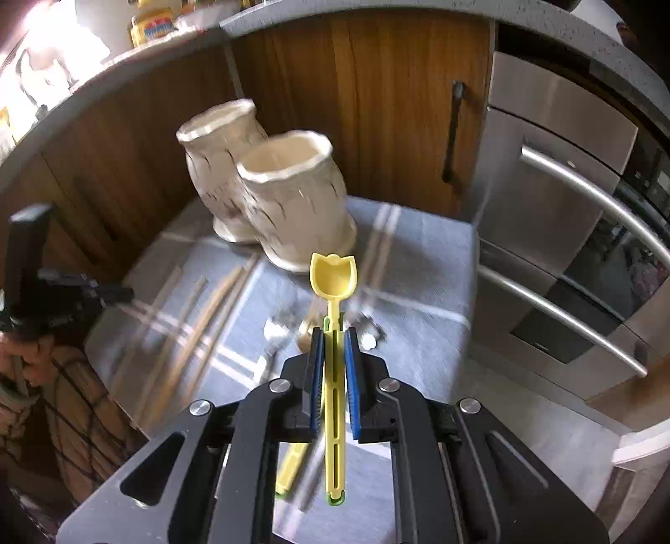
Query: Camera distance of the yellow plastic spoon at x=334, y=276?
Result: 14.8 cm.
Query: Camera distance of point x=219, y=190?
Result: 21.9 cm.
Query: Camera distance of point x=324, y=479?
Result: 14.8 cm.
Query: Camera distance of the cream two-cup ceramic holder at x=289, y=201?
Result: 18.8 cm.
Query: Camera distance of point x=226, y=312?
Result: 24.8 cm.
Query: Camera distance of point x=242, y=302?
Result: 25.4 cm.
